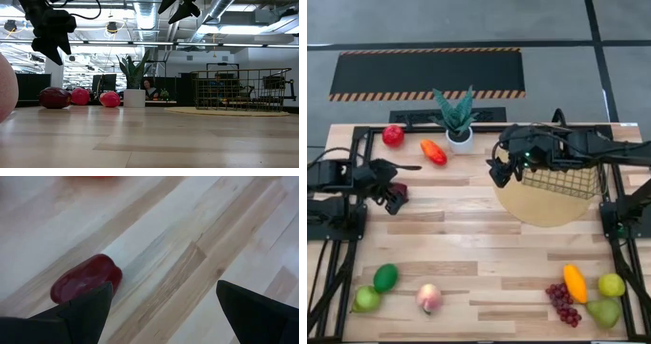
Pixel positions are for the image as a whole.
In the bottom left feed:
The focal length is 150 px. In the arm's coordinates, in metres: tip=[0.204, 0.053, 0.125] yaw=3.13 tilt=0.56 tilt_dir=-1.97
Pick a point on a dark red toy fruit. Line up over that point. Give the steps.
Dark red toy fruit: at (86, 276)
Spot straight below the gripper: (137, 287)
Gap right in the picture: about -0.069 m
Gap up in the picture: about 0.012 m
Picture right, in the arm's axes = (cos(yaw), sin(yaw)) = (cos(3.13), sin(3.13)) = (-1.000, 0.012)
Picture up, in the arm's axes = (-sin(yaw), cos(yaw)) = (-0.012, -1.000)
Move = gap right * picture right + gap up * picture up = -0.069 * (-1.000, 0.012) + 0.012 * (-0.012, -1.000) = (0.069, -0.013) m
Target = tip + move = (0.204, 0.053) + (0.069, -0.013) = (0.273, 0.040) m
Length of the move = sqrt(0.069^2 + (-0.013)^2) = 0.070 m
Lined up before the move (within 0.02 m)? 0.070 >= 0.02, so no
